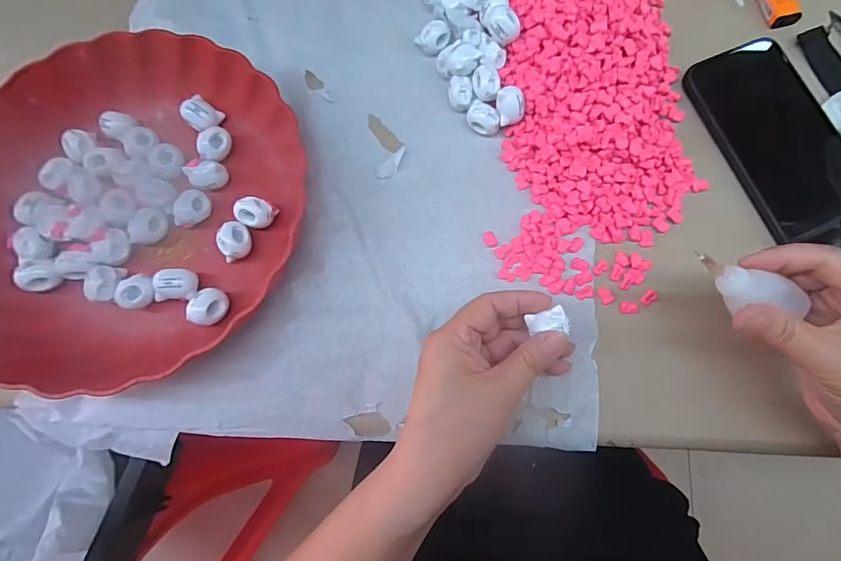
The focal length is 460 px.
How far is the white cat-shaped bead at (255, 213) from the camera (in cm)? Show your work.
Opposite edges: (235, 202), (272, 223)
Real span ≈ 3.0 cm
Span in the image = √((272 - 235)² + (223 - 202)²) = 43 px
Distance = focal length · real span / span in the image = 460 · 3.0 / 43 = 32.1 cm
